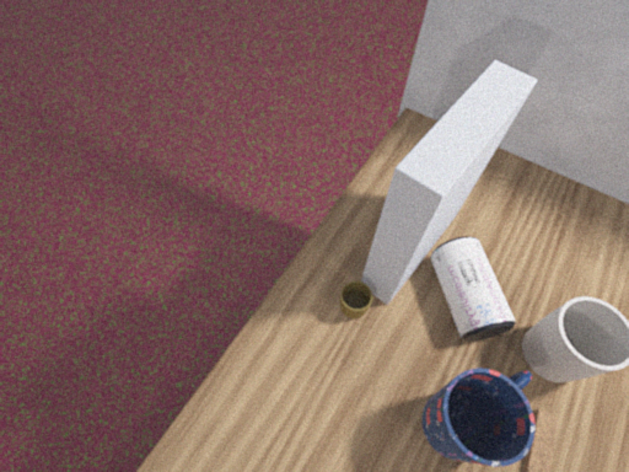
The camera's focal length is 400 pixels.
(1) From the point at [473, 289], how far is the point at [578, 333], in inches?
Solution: 6.0 in
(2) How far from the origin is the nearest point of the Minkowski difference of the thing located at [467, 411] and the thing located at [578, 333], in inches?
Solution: 1.6 in
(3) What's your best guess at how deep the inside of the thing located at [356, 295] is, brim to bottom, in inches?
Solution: 1.4 in
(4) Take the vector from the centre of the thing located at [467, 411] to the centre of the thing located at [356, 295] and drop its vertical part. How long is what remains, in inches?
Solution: 7.1 in
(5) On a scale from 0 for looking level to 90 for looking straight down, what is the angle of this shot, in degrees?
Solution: 60 degrees
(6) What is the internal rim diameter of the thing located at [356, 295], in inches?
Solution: 1.4 in
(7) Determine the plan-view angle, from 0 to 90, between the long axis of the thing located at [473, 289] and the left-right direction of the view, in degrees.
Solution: 79 degrees
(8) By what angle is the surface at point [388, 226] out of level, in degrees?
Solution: 90 degrees
